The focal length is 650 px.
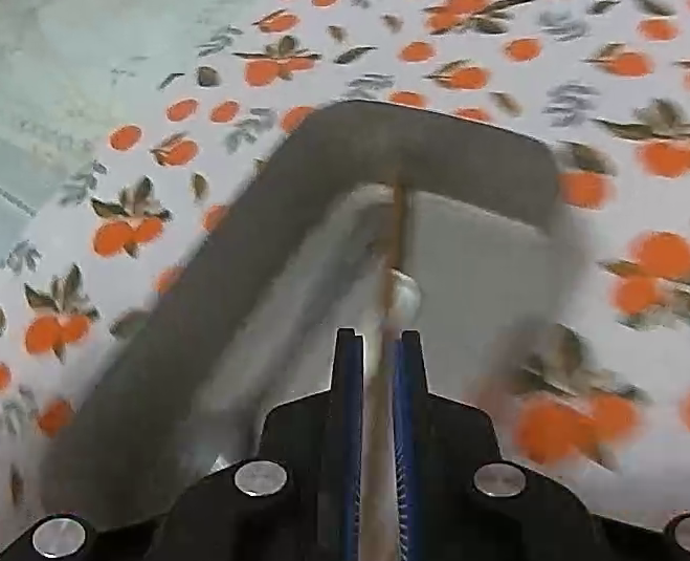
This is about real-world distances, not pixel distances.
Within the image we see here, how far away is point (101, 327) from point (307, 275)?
0.366ft

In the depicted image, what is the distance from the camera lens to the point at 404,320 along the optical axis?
26.2cm

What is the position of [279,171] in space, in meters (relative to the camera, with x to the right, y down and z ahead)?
(-0.028, -0.046, 0.270)

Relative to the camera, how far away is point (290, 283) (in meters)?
0.29

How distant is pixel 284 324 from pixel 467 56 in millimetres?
189

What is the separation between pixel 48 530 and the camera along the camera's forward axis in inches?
2.77

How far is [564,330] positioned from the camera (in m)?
0.24

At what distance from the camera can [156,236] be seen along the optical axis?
0.34 metres

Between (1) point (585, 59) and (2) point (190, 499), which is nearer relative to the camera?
(2) point (190, 499)

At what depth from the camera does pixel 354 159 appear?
29.2 centimetres

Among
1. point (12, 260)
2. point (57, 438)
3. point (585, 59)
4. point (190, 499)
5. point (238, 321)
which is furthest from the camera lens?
point (12, 260)

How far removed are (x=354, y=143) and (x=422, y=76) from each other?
92 millimetres

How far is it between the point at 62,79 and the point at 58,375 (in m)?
0.30

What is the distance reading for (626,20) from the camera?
33.0 centimetres

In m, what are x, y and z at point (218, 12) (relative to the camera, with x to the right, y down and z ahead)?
(-0.101, -0.207, 0.467)

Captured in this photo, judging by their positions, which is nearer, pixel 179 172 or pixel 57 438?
pixel 57 438

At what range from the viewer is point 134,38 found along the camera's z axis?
48.5 centimetres

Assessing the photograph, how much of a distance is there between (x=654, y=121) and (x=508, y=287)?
0.12 metres

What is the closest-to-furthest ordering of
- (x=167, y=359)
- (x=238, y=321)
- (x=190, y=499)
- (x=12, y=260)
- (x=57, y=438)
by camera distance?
(x=190, y=499) → (x=57, y=438) → (x=167, y=359) → (x=238, y=321) → (x=12, y=260)

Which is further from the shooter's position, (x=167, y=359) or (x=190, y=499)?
(x=167, y=359)

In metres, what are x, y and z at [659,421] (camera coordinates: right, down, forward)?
(0.112, 0.054, 0.211)

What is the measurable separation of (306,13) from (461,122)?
0.744ft

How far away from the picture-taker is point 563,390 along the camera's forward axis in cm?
22.9
